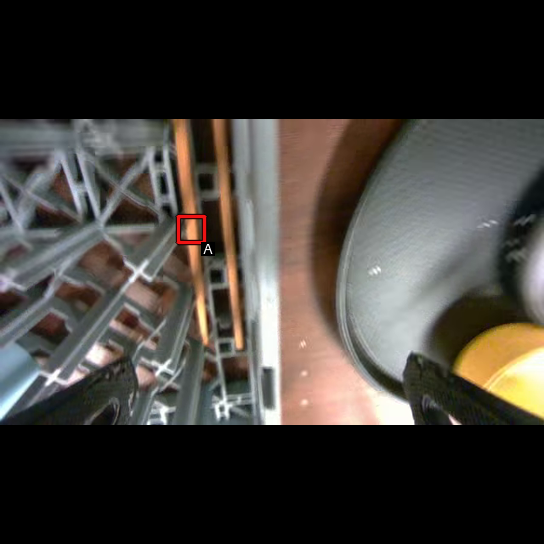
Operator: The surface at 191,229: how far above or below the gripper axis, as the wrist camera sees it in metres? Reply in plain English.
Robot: You need 0.017m up.
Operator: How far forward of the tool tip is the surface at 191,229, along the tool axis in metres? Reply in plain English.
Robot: 0.105m more.
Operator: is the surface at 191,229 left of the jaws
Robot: yes
